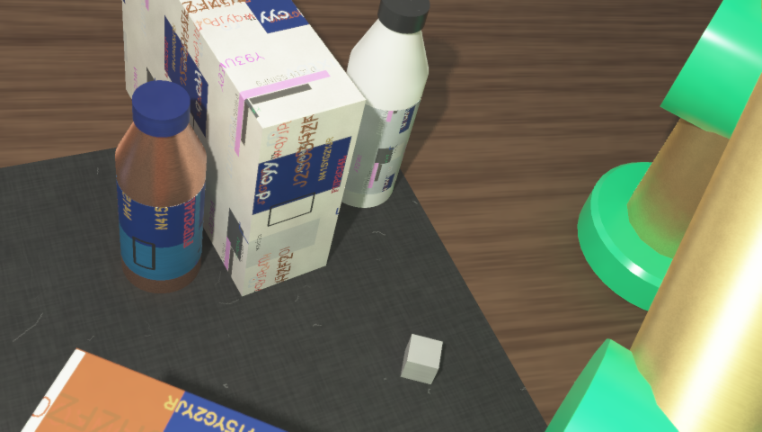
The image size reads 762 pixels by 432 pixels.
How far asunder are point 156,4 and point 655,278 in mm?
375

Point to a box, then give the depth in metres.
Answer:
(255,124), 0.457 metres

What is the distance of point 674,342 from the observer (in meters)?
0.385

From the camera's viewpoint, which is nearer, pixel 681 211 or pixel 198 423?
pixel 198 423

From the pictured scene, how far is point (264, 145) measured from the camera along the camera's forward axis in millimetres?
462

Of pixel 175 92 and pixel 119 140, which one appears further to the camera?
pixel 119 140

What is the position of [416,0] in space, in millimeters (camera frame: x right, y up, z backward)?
(21, 130, -529)

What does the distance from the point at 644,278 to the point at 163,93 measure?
0.345 m

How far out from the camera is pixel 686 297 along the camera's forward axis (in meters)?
0.388

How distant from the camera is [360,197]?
62.8 cm

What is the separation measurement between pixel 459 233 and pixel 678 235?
0.498 ft

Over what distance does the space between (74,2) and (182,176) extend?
1.025ft

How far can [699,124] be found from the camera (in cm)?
54.1

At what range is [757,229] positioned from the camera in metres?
0.375

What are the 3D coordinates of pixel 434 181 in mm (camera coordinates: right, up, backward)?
(41, 26, -668)

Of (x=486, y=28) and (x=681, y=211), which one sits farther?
(x=486, y=28)

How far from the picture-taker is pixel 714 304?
0.378m

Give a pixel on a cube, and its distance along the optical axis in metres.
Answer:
[421,359], 0.542 metres

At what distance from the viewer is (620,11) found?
85.9 cm
